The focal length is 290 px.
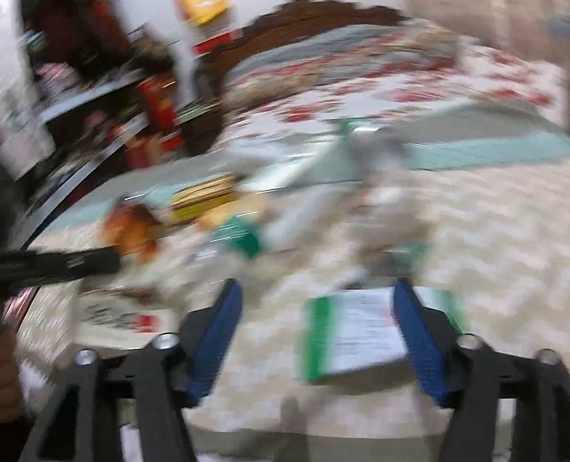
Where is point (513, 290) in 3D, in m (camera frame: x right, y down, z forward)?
(0.151, 0.043, 0.148)

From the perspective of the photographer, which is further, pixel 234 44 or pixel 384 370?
pixel 234 44

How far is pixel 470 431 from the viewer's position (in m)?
0.04

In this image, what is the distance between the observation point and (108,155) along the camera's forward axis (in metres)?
1.44

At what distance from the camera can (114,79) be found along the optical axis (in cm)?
159.0

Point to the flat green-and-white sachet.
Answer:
[353, 327]

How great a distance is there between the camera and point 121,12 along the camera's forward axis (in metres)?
1.72

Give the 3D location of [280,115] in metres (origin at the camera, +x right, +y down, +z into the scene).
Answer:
(-0.025, -0.439, 1.057)

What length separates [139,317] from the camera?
0.18m

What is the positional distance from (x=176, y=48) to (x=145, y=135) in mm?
829

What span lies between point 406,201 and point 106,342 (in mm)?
234

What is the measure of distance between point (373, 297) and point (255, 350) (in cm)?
8.5

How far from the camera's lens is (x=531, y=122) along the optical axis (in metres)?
0.33

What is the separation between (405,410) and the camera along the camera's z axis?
0.12m

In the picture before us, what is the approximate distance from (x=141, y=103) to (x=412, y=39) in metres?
1.88

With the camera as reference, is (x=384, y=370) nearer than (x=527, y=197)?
Yes

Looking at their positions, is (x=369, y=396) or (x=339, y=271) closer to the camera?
(x=369, y=396)

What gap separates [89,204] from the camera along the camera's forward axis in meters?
0.59
